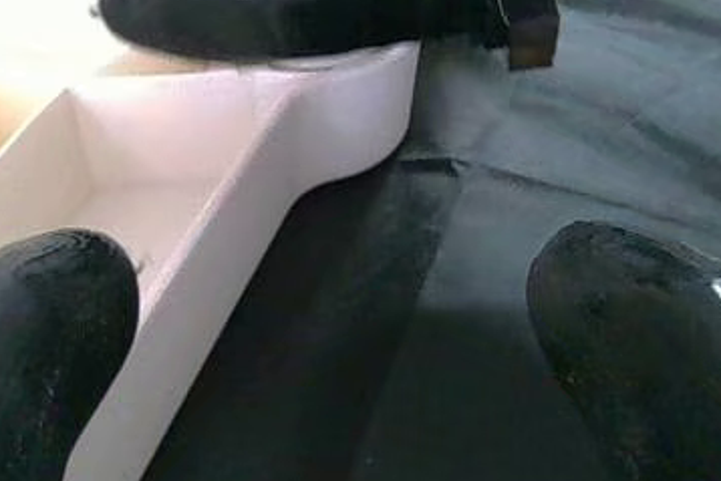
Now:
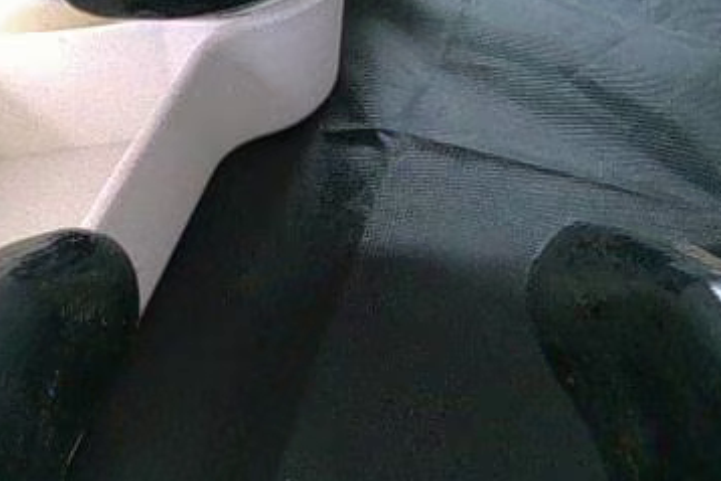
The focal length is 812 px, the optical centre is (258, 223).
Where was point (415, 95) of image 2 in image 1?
[487, 130]
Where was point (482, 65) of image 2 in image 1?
[548, 106]
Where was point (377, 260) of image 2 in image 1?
[444, 282]
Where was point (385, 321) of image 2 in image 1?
[455, 329]
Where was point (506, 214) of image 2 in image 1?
hidden
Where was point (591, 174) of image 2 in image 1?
[649, 207]
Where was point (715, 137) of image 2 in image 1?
out of view
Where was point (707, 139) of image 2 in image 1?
out of view
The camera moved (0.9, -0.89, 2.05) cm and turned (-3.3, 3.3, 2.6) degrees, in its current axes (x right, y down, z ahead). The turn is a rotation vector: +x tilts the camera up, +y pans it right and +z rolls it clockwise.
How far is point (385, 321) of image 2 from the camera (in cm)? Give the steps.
Match in image 1: (455, 329)
Lens distortion: small
With the camera's turn undone = (455, 329) rotated by (3.3, -3.3, -2.6) degrees = (409, 273)
Shift in y = 273 - 321 = -48 px
Pixels from centre = 273 - 223 = 50 px
Depth = (focal length × move down - pixels from centre × move ahead) / shift = (812 × (-0.89) - 50 × 2.05) / (-48) = (-722.68 - 102.5) / (-48) = -825.18 / (-48) = 17.2 cm
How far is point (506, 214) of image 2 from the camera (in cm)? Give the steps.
Match in image 1: hidden, so can't triangulate
Depth ≈ 19.3 cm
